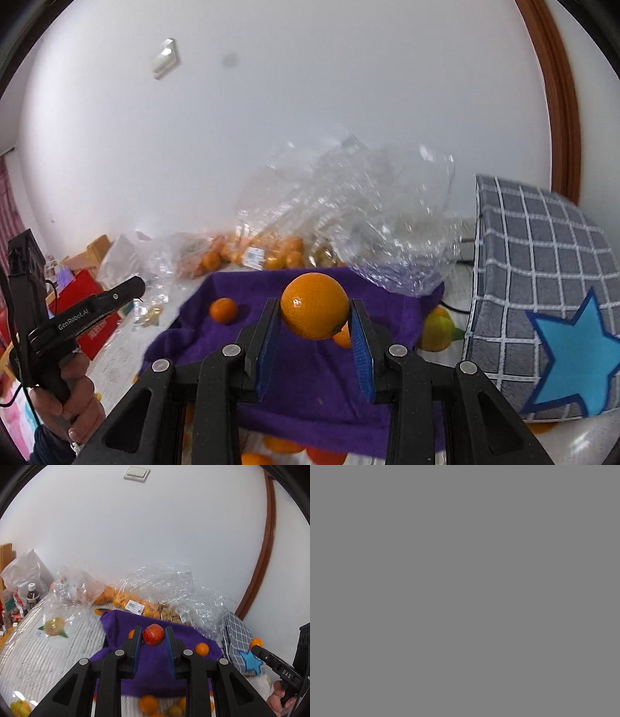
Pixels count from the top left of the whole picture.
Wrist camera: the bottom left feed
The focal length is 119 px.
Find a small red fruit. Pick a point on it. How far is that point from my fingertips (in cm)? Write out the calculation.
Where the fingertips would meet: pixel (153, 630), depth ~ 13.1 cm
Small red fruit: pixel (153, 634), depth ~ 10.9 cm
Forward = object depth - fingertip depth = 10.9 - 13.1 = -2.2 cm
Right of the fingertips ~ 0.1 cm
Down from the fingertips ~ -0.2 cm
Straight-line distance = sqrt(forward**2 + right**2 + down**2) = sqrt((-2.2)**2 + 0.1**2 + (-0.2)**2) = 2.2 cm
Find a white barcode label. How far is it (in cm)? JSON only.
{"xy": [135, 607], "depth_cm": 39.2}
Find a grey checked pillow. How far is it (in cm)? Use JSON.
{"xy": [238, 639], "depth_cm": 39.3}
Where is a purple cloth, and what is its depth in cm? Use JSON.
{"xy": [155, 668], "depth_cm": 23.3}
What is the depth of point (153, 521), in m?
0.384
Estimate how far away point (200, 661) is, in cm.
6.7
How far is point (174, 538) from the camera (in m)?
0.423
